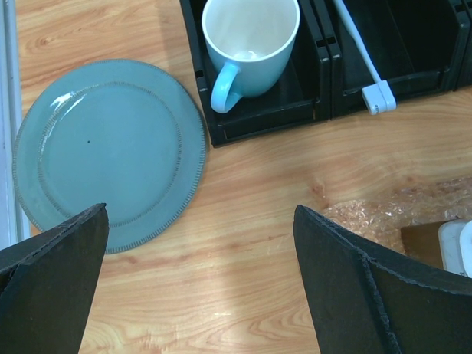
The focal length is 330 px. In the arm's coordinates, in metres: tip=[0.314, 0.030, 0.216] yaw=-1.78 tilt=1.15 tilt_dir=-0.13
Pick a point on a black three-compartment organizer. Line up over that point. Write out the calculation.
Black three-compartment organizer: at (419, 24)
Spot straight below the gripper: (233, 239)
Offset right in the picture ≈ 0.193 m
Offset up in the picture ≈ 0.211 m
Picture right, in the arm's axes = (cos(yaw), sin(yaw)) = (cos(-1.78), sin(-1.78)) = (-0.208, -0.978)
Picture up, in the arm's axes = (-sin(yaw), cos(yaw)) = (0.978, -0.208)
Move = offset right × picture right + offset up × picture up = 0.193 × (-0.208, -0.978) + 0.211 × (0.978, -0.208) = (0.166, -0.233) m
Target = tip + move = (0.314, 0.030) + (0.166, -0.233) = (0.480, -0.203) m
Distance to move = √(0.166² + (-0.233)²) = 0.286 m
Lined up before the move (within 0.02 m)? 0.286 ≥ 0.02, so no
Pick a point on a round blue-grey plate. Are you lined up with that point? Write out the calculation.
Round blue-grey plate: at (109, 145)
Spot straight below the gripper: (233, 239)
Offset right in the picture ≈ -0.138 m
Offset up in the picture ≈ 0.105 m
Picture right, in the arm's axes = (cos(yaw), sin(yaw)) = (cos(-1.78), sin(-1.78)) = (-0.208, -0.978)
Picture up, in the arm's axes = (-sin(yaw), cos(yaw)) = (0.978, -0.208)
Move = offset right × picture right + offset up × picture up = -0.138 × (-0.208, -0.978) + 0.105 × (0.978, -0.208) = (0.131, 0.113) m
Target = tip + move = (0.314, 0.030) + (0.131, 0.113) = (0.445, 0.143) m
Distance to move = √(0.131² + 0.113²) = 0.173 m
Lined up (within 0.02 m)? 0.173 ≥ 0.02, so no
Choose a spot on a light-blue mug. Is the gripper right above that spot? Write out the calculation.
Light-blue mug: at (252, 13)
Spot straight below the gripper: (233, 239)
Offset right in the picture ≈ 0.027 m
Offset up in the picture ≈ 0.209 m
Picture right, in the arm's axes = (cos(yaw), sin(yaw)) = (cos(-1.78), sin(-1.78)) = (-0.208, -0.978)
Picture up, in the arm's axes = (-sin(yaw), cos(yaw)) = (0.978, -0.208)
Move = offset right × picture right + offset up × picture up = 0.027 × (-0.208, -0.978) + 0.209 × (0.978, -0.208) = (0.199, -0.070) m
Target = tip + move = (0.314, 0.030) + (0.199, -0.070) = (0.513, -0.040) m
Distance to move = √(0.199² + (-0.070)²) = 0.211 m
Lined up (within 0.02 m)? 0.211 ≥ 0.02, so no
